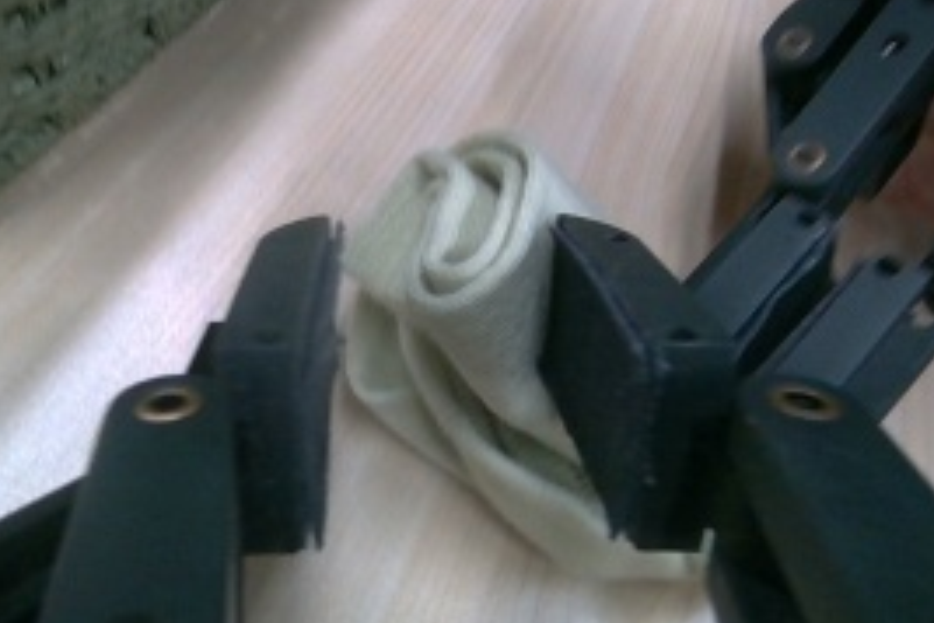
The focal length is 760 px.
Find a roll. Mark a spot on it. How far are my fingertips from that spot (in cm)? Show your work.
Where the fingertips would meet: pixel (436, 281), depth ~ 11.4 cm
Roll: pixel (470, 232), depth ~ 9.9 cm
Forward = object depth - fingertip depth = 9.9 - 11.4 = -1.5 cm
Right of the fingertips ~ 0.3 cm
Down from the fingertips ~ -0.7 cm
Distance = sqrt(forward**2 + right**2 + down**2) = sqrt((-1.5)**2 + 0.3**2 + (-0.7)**2) = 1.7 cm
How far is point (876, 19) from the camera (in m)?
0.121
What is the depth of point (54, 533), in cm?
6.6
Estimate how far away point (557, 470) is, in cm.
10.1
